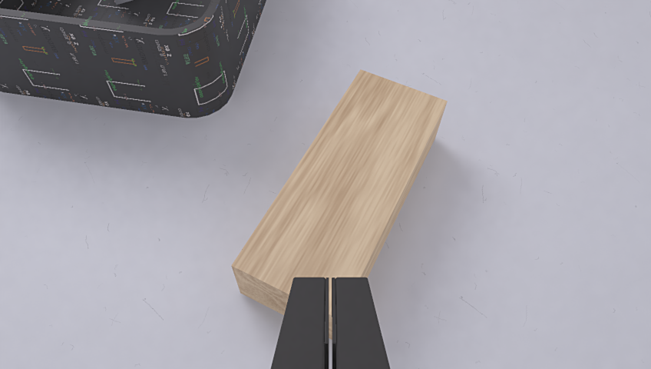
- the block at pixel [342, 191] depth value: 24 centimeters
- the point at [467, 349] → the point at [591, 59] length: 23 centimeters
- estimated depth of the point at [184, 122]: 30 centimeters
- the point at [215, 104] camera distance: 30 centimeters
- Euclidean distance the point at [215, 104] to the block at pixel [342, 191]: 11 centimeters
- the point at [77, 203] behind the point at [467, 349] (depth): 4 centimeters
- depth reading for the point at [441, 214]: 27 centimeters
- measured depth of the point at [509, 192]: 28 centimeters
